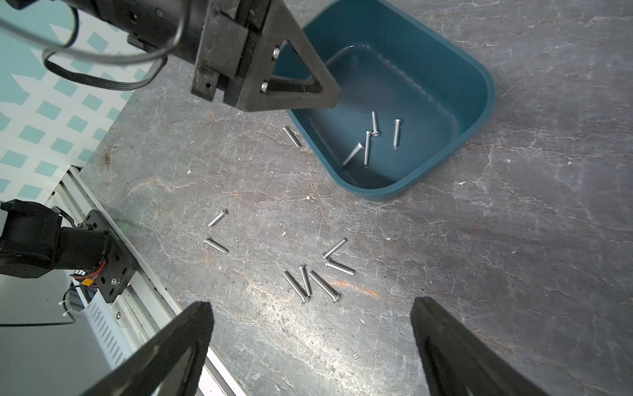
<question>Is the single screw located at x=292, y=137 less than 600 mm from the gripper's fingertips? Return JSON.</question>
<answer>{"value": true}</answer>
